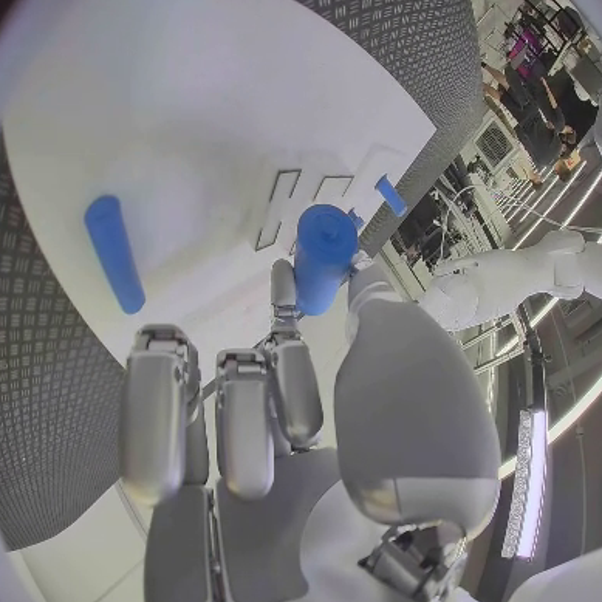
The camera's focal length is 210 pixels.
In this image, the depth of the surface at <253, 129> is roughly 90 millimetres.
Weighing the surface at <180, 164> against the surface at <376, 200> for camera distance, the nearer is the surface at <180, 164>.
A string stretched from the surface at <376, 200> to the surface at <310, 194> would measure 191 millimetres.
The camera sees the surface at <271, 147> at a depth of 106 millimetres.
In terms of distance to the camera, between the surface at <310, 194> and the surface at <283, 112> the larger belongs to the surface at <310, 194>.
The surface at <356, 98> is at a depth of 113 millimetres.
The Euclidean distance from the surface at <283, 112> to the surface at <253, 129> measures 18 millimetres.
